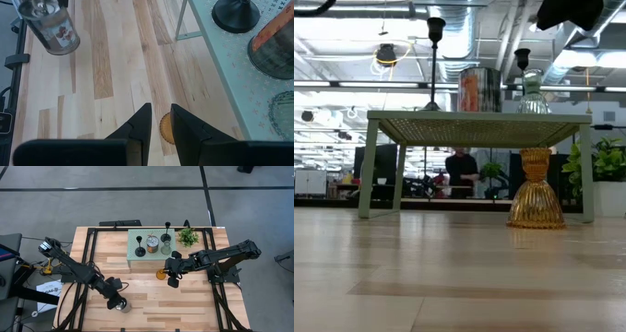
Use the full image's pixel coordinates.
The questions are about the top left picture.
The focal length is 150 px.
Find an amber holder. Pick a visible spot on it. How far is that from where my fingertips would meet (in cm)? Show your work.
Where the fingertips would meet: pixel (161, 109), depth ≈ 10.9 cm
Amber holder: pixel (167, 130), depth ≈ 31.9 cm
Ahead = object depth − fingertip depth = 31.9 − 10.9 = 21.0 cm
Right of the fingertips ≈ 3.1 cm
Down from the fingertips ≈ 8.2 cm
Straight-line distance = √(ahead² + right² + down²) = √(21.0² + 3.1² + 8.2²) = 22.8 cm
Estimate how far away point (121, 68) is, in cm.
37.7
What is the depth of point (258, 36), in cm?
18.8
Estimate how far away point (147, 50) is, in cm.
39.2
